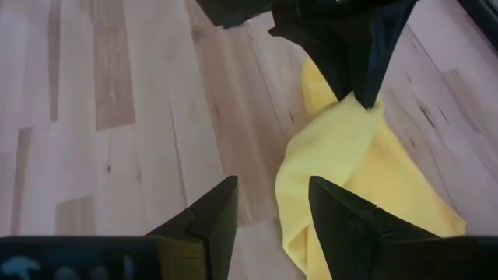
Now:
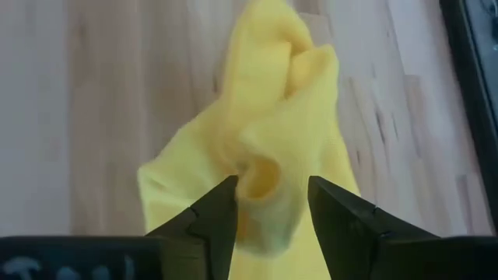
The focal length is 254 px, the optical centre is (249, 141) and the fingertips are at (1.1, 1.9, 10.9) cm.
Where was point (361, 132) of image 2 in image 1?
[409, 125]
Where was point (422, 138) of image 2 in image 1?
[476, 116]
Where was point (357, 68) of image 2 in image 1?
[393, 79]
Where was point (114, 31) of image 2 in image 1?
[231, 104]
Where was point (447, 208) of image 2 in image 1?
out of view
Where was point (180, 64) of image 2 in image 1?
[270, 116]
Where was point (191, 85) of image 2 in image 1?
[279, 126]
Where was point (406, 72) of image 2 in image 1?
[441, 69]
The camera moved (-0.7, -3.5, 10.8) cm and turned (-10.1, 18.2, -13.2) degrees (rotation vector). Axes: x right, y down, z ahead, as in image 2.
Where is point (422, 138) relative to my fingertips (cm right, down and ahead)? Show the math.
Match in image 1: (476, 116)
Lens distortion: small
Corrected for the turn = (476, 116) rotated by (10.1, -18.2, 13.2) degrees = (367, 115)
Disparity in x = 367 - 422 = -55 px
Pixels from centre = 367 - 249 = 118 px
Depth = (focal length * move right - pixels from centre * move ahead) / disparity = (254 * (-0.7) - 118 * 10.8) / (-55) = (-177.8 - 1274.4) / (-55) = -1452.2 / (-55) = 26.4 cm
Right of the camera ~ 18.2 cm
Down from the camera ~ -0.3 cm
Offset = (right, down, depth) - fingertips = (18.2, -0.3, 26.4) - (1.1, 1.9, 10.9) = (17.1, -2.2, 15.5) cm
If I closed now, would that point be between the fingertips? no
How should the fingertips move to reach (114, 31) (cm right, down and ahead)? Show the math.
Match in image 1: (231, 104)
Lens distortion: small
Corrected for the turn = (231, 104) rotated by (10.1, -18.2, 13.2) degrees = (159, 38)
Disparity in x = 159 - 114 = 45 px
Pixels from centre = 159 - 249 = -90 px
Depth = (focal length * move right - pixels from centre * move ahead) / disparity = (254 * (-0.7) - (-90) * 10.8) / 45 = (-177.8 - (-972)) / 45 = 794.2 / 45 = 17.6 cm
Right of the camera ~ -9.5 cm
Down from the camera ~ -7.7 cm
Offset = (right, down, depth) - fingertips = (-9.5, -7.7, 17.6) - (1.1, 1.9, 10.9) = (-10.6, -9.6, 6.7) cm
If I closed now, would that point be between the fingertips? no
